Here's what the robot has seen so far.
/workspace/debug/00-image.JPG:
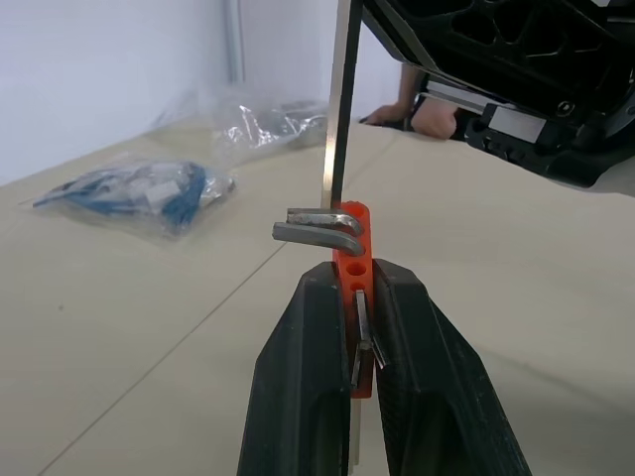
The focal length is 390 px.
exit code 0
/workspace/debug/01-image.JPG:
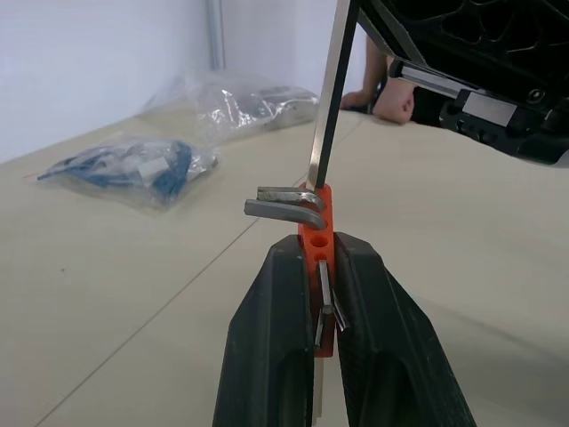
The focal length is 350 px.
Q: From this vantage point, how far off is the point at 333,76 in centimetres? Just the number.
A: 7.6
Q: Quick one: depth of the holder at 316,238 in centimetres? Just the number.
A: 8.7
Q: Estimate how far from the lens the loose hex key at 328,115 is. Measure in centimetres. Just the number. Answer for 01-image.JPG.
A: 8.3
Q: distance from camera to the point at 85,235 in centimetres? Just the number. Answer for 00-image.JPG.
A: 41.2
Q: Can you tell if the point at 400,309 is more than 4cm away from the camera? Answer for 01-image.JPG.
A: Yes.
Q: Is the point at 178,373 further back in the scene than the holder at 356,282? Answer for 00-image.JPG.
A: Yes.
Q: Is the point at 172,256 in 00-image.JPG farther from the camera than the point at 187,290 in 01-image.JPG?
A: Yes.
